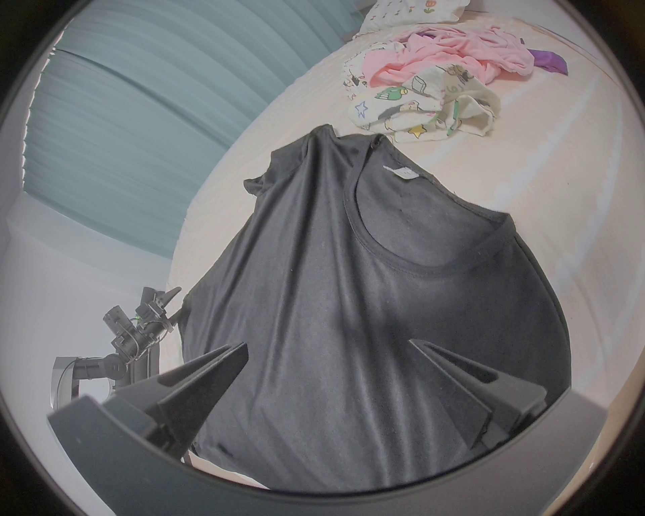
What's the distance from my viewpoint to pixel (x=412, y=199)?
Approx. 6 inches.
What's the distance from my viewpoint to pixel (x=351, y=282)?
Approx. 6 inches.
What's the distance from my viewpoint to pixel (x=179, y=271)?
Approx. 25 inches.
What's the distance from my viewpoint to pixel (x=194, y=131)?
Approx. 39 inches.
